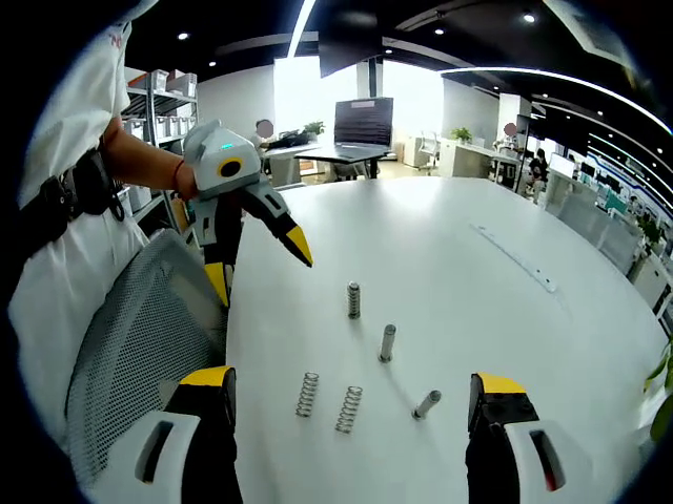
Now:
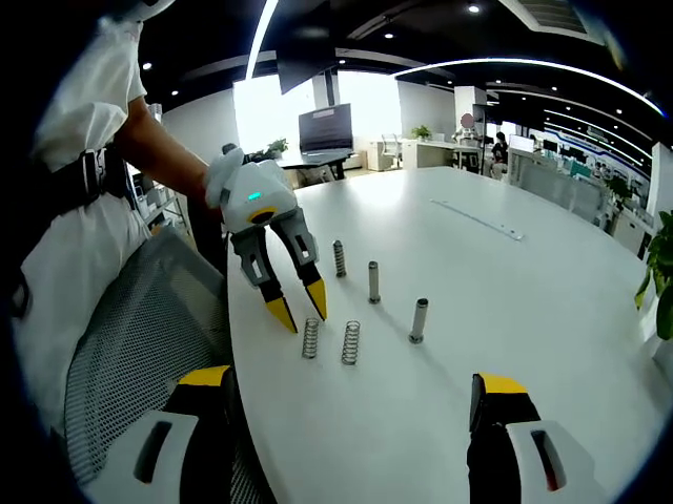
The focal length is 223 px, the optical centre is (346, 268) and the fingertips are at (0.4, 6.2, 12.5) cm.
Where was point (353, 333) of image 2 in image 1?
[354, 397]
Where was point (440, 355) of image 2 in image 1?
[440, 436]
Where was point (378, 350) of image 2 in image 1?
[378, 418]
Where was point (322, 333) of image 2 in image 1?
[321, 389]
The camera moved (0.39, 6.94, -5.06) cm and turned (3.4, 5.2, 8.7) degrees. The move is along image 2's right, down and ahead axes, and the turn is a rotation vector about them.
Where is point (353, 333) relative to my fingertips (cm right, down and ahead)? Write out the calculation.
Match in image 1: (354, 397)
Lens distortion: too large to triangulate
Depth: about 24.4 cm
Right of the camera: about 0.8 cm
Down from the camera: about 7.3 cm
Offset = (right, down, depth) - fingertips = (0.8, 7.3, 24.4) - (0.4, 6.2, 12.5) = (0.4, 1.1, 11.9) cm
Between the fingers? no
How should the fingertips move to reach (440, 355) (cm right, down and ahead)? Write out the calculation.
Match in image 1: (440, 436)
Lens distortion: too large to triangulate
Depth: about 21.1 cm
Right of the camera: about 10.0 cm
Down from the camera: about 9.3 cm
Offset = (right, down, depth) - fingertips = (10.0, 9.3, 21.1) - (0.4, 6.2, 12.5) = (9.6, 3.1, 8.6) cm
Between the fingers? no
